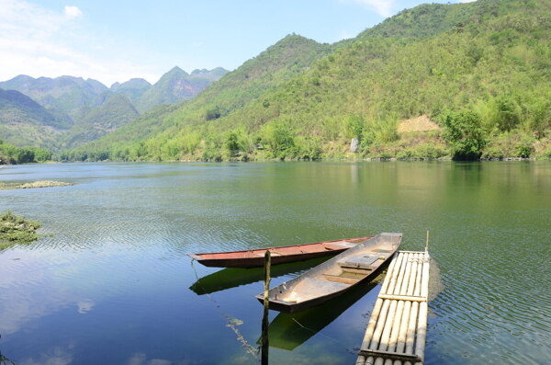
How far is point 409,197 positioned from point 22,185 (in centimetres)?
5450

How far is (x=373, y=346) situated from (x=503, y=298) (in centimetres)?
682

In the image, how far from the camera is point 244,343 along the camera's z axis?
35.2ft

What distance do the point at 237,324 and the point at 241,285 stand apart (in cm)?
335

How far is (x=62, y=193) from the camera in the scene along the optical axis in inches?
1895

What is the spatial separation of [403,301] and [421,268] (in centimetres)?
385

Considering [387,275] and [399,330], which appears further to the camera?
[387,275]

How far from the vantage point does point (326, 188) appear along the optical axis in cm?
4641

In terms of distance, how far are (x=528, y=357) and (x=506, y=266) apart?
7857mm

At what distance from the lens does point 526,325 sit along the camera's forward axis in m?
11.1

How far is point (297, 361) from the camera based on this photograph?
980 centimetres

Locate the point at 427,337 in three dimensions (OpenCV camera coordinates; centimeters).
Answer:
(418, 426, 1054)

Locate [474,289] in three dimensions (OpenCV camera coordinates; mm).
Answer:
(7229, 3873, 13945)

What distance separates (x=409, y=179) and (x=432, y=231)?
106 ft

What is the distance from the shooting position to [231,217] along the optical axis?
1154 inches

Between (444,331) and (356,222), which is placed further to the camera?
(356,222)

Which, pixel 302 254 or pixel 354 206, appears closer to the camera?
pixel 302 254

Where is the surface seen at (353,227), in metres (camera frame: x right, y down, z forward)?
(5.05, 2.93, 24.95)

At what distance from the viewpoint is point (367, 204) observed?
111 feet

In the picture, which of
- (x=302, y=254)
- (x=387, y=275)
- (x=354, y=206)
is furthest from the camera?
(x=354, y=206)

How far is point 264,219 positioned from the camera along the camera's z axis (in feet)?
92.9

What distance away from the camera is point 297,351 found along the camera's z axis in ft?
33.8

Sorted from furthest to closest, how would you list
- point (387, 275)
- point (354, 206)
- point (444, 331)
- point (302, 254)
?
point (354, 206)
point (302, 254)
point (387, 275)
point (444, 331)
